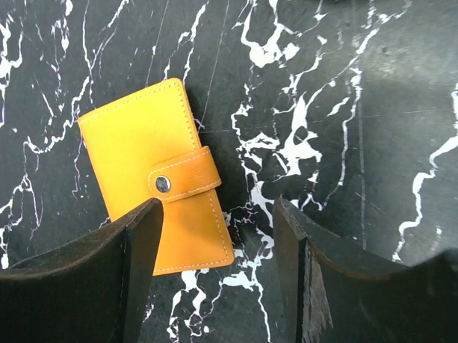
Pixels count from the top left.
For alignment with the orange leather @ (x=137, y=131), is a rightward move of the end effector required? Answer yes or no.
no

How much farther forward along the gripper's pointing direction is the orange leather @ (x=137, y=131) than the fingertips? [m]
0.048 m

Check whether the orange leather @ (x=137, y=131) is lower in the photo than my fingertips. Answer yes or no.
no

